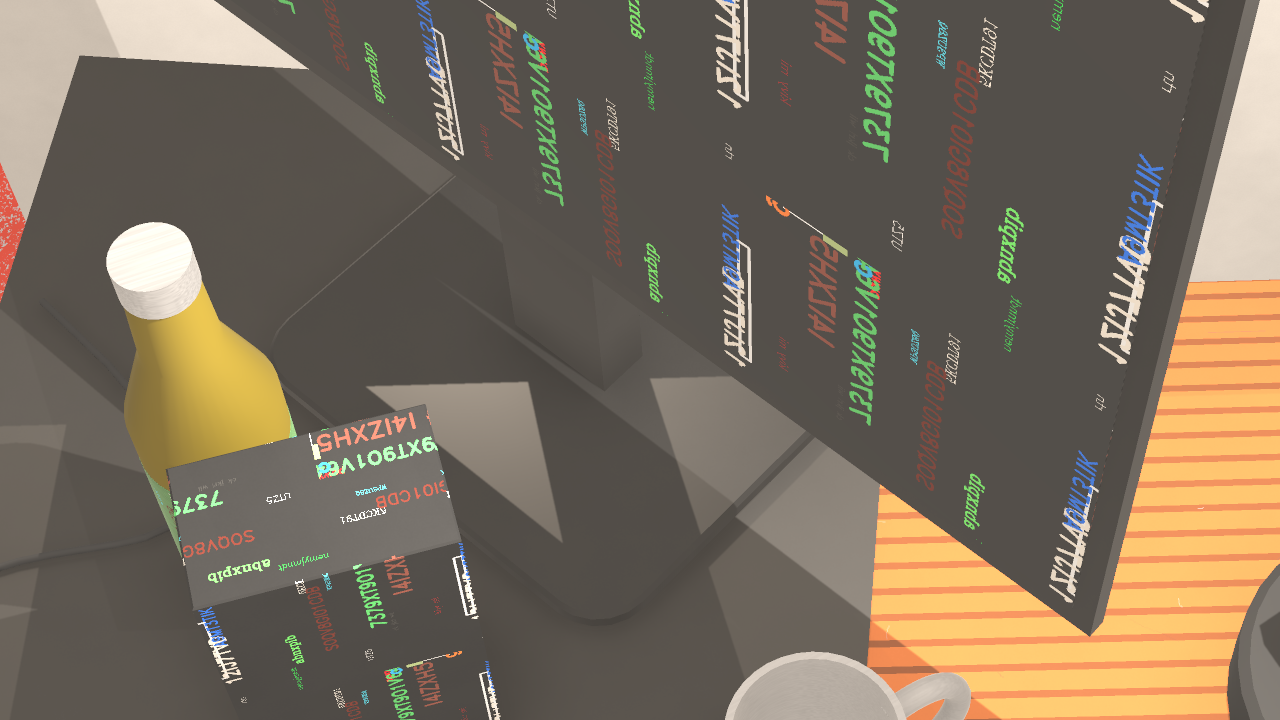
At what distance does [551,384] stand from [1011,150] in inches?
15.91

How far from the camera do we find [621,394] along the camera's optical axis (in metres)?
1.053

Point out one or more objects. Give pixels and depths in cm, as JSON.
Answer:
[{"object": "monitor", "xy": [788, 240], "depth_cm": 81.9}]

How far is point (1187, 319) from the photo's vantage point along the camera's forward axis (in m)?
1.074

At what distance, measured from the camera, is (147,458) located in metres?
0.899

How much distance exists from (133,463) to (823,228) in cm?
39.7

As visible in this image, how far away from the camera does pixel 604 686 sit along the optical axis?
986mm

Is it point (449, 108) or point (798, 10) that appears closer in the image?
point (798, 10)

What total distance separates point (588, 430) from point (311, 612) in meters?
0.226

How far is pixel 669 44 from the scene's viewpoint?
2.584ft

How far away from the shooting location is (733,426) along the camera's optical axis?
1041mm

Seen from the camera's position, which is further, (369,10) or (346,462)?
(369,10)

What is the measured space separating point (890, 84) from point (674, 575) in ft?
1.152

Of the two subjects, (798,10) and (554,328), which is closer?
(798,10)

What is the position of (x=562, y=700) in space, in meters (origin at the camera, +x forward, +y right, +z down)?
(0.983, -0.032, 0.141)

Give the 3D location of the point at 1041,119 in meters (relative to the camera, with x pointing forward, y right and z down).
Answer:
(0.667, 0.112, -0.067)

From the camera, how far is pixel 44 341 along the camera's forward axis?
3.594 feet

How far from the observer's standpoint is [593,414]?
104.8 centimetres
